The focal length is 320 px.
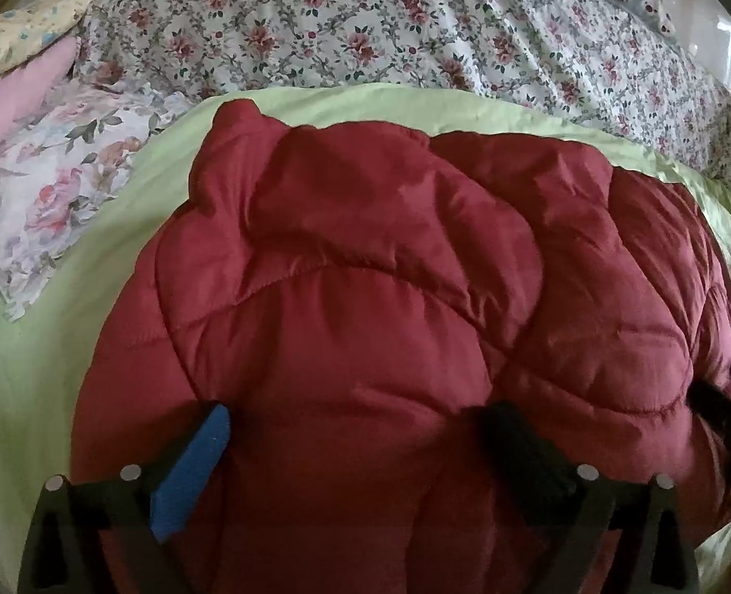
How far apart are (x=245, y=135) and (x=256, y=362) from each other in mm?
135

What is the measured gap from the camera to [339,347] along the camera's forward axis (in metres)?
0.095

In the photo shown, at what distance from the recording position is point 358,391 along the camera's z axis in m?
0.089

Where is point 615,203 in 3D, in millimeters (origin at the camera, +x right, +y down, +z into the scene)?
(161, -63, 152)

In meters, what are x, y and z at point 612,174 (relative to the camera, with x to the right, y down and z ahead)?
(0.185, -0.094, 0.172)

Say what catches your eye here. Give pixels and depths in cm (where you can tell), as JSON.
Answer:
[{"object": "dark red quilted jacket", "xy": [374, 285], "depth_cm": 10.9}, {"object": "light green sheet", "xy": [23, 364]}, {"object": "pink pillow", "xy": [7, 110]}, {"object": "flowered pillow", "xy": [54, 182]}, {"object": "floral duvet", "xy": [374, 28]}]

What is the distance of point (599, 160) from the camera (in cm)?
17.4

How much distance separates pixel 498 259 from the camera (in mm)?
117

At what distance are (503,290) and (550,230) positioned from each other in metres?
0.054

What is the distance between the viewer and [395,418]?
3.43 inches

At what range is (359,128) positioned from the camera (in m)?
0.172

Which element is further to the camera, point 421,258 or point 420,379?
point 421,258

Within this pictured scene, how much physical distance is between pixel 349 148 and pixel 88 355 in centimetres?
24.7

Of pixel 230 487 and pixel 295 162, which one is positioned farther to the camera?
pixel 295 162

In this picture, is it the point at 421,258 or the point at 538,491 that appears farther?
the point at 421,258

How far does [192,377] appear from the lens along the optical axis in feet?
0.312

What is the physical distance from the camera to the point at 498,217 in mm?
134

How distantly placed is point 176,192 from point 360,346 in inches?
12.57
